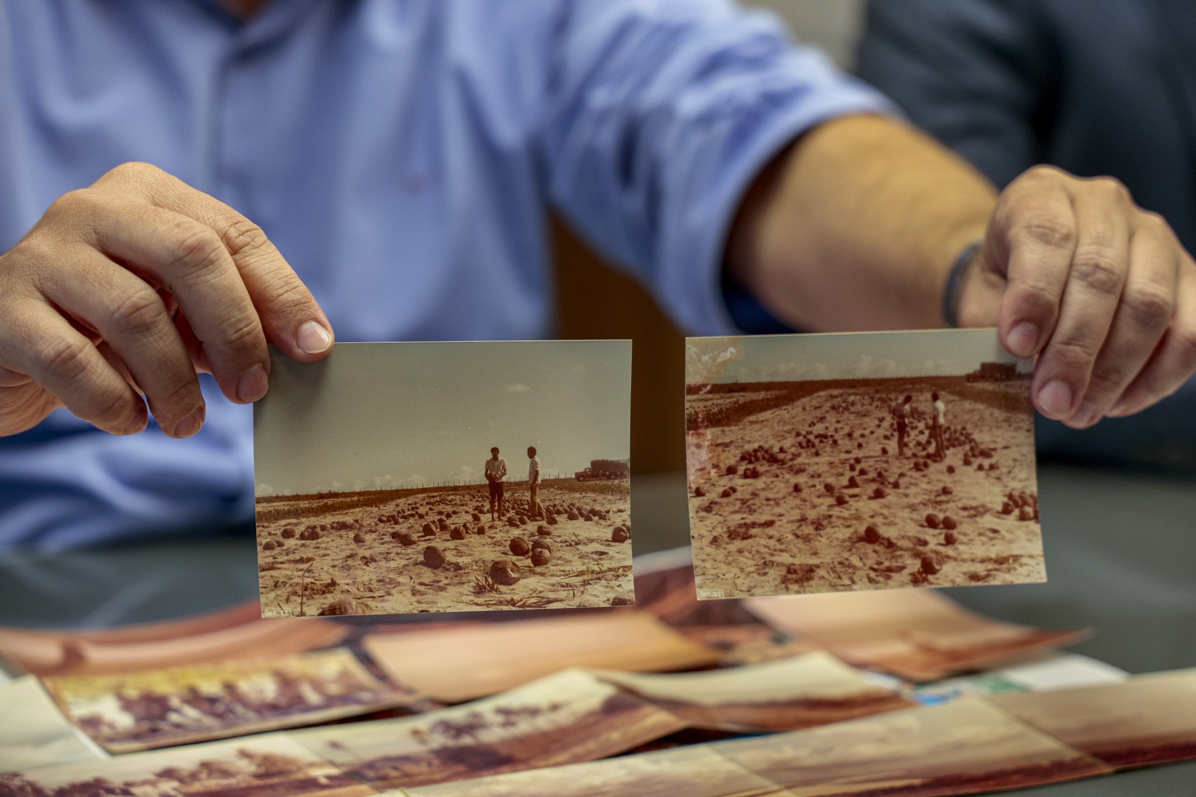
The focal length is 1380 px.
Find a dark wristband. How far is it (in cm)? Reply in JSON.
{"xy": [957, 284], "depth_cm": 50.7}
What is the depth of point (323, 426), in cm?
40.2
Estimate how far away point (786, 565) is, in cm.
42.5
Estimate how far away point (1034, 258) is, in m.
0.43
